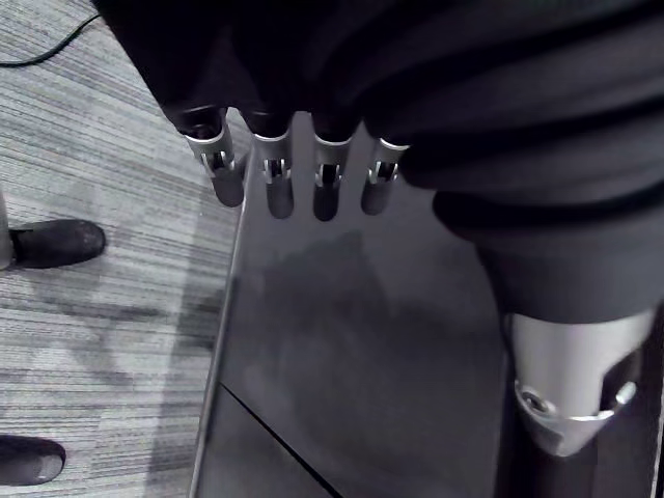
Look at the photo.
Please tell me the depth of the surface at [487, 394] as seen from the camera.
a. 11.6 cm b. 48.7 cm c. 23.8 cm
a
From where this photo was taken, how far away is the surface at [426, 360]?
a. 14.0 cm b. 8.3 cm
a
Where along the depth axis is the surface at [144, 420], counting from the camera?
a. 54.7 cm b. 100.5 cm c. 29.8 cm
a
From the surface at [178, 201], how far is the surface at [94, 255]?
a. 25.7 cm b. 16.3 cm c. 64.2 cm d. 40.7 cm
b
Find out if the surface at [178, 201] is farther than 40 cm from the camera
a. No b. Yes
b
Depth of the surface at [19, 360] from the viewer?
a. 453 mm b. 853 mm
a
